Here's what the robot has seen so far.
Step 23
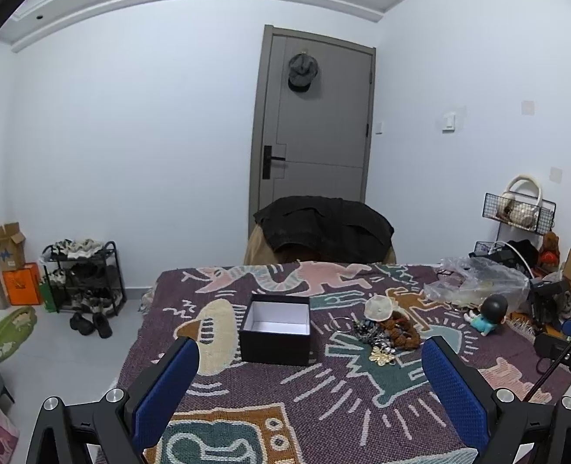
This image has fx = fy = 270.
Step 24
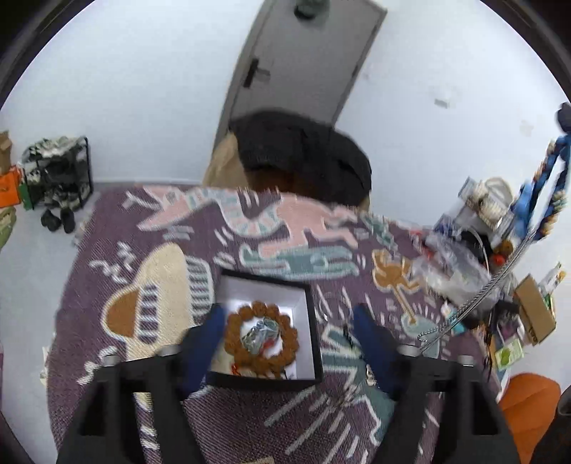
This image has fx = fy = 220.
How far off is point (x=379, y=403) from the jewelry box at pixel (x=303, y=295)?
7.1 in.
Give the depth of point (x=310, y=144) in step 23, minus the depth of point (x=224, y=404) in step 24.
66.2 in.
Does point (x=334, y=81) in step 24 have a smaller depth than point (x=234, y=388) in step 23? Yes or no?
No.
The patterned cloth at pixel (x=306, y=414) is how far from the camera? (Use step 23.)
10.8 in.
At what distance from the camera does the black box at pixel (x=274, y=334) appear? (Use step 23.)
13.9 in.
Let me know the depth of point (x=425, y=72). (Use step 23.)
48.4 in.
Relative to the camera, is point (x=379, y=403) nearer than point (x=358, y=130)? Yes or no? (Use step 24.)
Yes.
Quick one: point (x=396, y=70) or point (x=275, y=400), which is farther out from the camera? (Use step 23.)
Point (x=396, y=70).
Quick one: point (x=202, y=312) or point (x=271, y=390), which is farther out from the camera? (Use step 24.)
Point (x=202, y=312).
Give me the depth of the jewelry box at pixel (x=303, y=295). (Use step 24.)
9.8 in.
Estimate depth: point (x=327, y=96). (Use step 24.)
54.4 in.
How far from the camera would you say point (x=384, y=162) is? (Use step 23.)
69.0 in.
